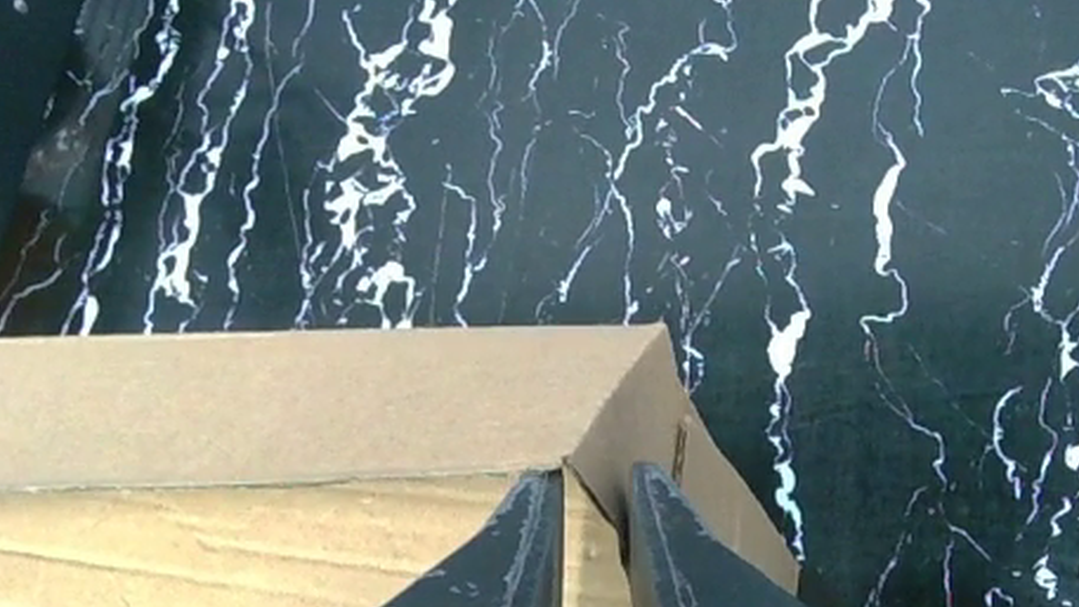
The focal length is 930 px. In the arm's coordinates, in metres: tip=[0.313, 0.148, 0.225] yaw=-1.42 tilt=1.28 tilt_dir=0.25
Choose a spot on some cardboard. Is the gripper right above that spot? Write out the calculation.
Cardboard: pixel (105, 483)
Going straight down, the gripper lands at: (604, 490)
Gap right in the image ~ -0.097 m
Gap up in the image ~ 0.007 m
Image right, in the arm's axes = (cos(yaw), sin(yaw)) = (cos(-1.42), sin(-1.42)) = (0.150, -0.989)
Image up, in the arm's axes = (-sin(yaw), cos(yaw)) = (0.989, 0.150)
Move = gap right * image right + gap up * image up = -0.097 * (0.150, -0.989) + 0.007 * (0.989, 0.150) = (-0.008, 0.097) m
New position = tip + move = (0.313, 0.148) + (-0.008, 0.097) = (0.305, 0.245) m
Length of the move = sqrt((-0.008)**2 + 0.097**2) = 0.097 m
Lined up (within 0.02 m)? 0.097 >= 0.02, so no
